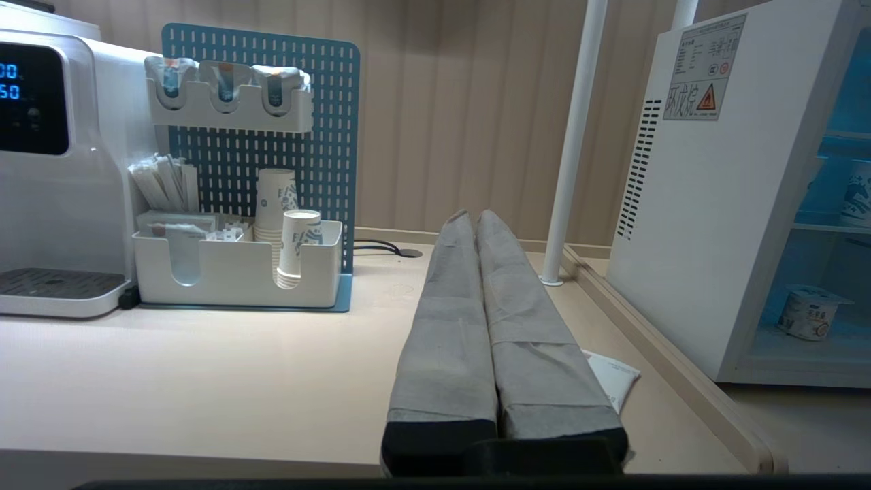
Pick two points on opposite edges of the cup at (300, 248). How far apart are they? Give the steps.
Actual size ≈ 9.8 cm
Endpoints: (298, 276), (305, 209)
Size in pixels = √((305 - 298)² + (276 - 209)²) = 67 px
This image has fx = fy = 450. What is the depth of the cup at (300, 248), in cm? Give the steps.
Depth = focal length · actual size / size in pixels = 450 · 9.8 / 67 = 65.8 cm
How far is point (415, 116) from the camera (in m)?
0.980
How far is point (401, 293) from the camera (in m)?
0.763
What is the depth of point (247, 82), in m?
0.611
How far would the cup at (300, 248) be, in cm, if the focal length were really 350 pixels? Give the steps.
Depth = focal length · actual size / size in pixels = 350 · 9.8 / 67 = 51.2 cm
